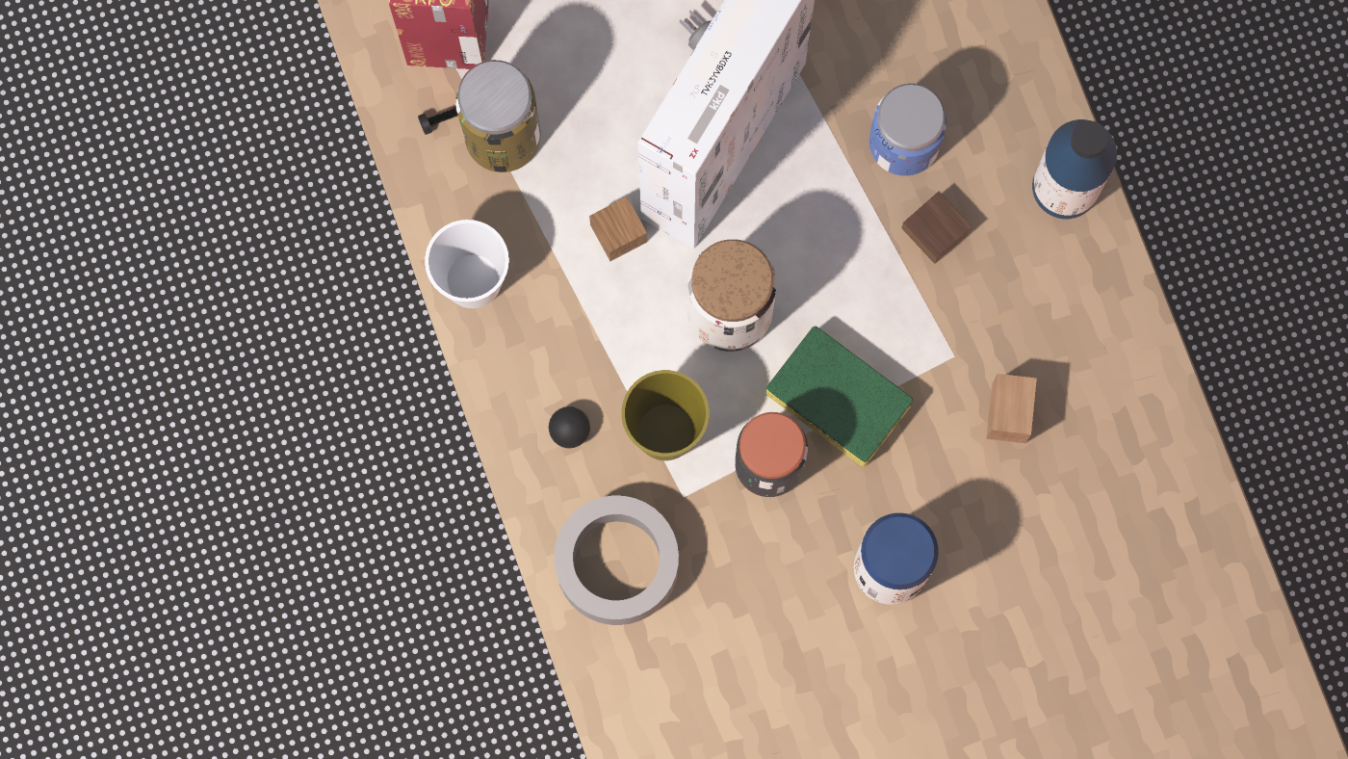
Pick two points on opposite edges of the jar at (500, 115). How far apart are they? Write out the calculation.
Physical span ≈ 6.8 cm
Edges: (460, 123), (537, 108)
Span in the image = √((537 − 460)² + (123 − 108)²) = 78 px
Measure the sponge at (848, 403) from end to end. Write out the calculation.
Physical span ≈ 11.1 cm
Edges: (788, 358), (889, 433)
Span in the image = √((889 − 788)² + (433 − 358)²) = 126 px
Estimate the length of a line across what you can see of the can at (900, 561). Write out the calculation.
Physical span ≈ 6.4 cm
Edges: (862, 542), (929, 575)
Span in the image = √((929 − 862)² + (575 − 542)²) = 75 px
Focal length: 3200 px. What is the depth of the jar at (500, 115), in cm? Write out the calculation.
Depth = focal length × physical span ÷ span in the image = 3200 × 6.8 ÷ 78 = 279.0 cm
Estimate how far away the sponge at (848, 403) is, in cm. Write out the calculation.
Depth = focal length × physical span ÷ span in the image = 3200 × 11.1 ÷ 126 = 281.9 cm
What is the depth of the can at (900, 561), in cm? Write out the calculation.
Depth = focal length × physical span ÷ span in the image = 3200 × 6.4 ÷ 75 = 273.1 cm
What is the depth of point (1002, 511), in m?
2.848
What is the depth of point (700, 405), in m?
2.789
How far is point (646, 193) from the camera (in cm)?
278.4
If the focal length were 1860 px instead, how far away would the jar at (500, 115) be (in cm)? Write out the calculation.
Depth = focal length × physical span ÷ span in the image = 1860 × 6.8 ÷ 78 = 162.2 cm
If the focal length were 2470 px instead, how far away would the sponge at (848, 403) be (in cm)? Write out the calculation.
Depth = focal length × physical span ÷ span in the image = 2470 × 11.1 ÷ 126 = 217.6 cm
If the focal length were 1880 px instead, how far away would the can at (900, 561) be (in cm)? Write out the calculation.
Depth = focal length × physical span ÷ span in the image = 1880 × 6.4 ÷ 75 = 160.4 cm
